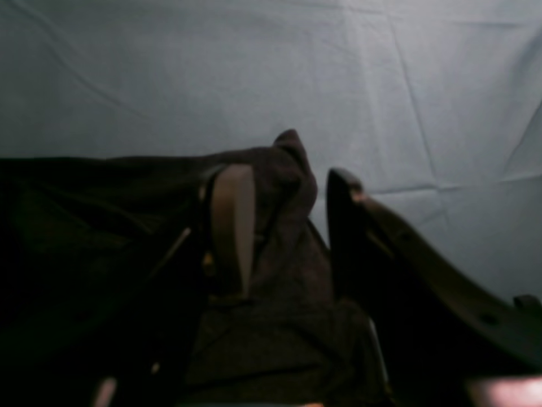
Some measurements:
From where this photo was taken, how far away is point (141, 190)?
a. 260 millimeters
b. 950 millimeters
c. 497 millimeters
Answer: a
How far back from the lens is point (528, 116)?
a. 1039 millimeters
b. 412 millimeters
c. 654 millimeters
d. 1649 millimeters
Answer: b
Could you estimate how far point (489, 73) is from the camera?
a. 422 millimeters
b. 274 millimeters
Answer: a
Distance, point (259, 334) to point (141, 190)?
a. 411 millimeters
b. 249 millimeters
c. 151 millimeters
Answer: c
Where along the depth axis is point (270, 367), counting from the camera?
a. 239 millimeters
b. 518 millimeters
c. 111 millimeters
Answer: a
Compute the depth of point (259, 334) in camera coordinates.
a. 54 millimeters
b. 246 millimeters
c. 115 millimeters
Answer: b
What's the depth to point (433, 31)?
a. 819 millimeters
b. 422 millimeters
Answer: b
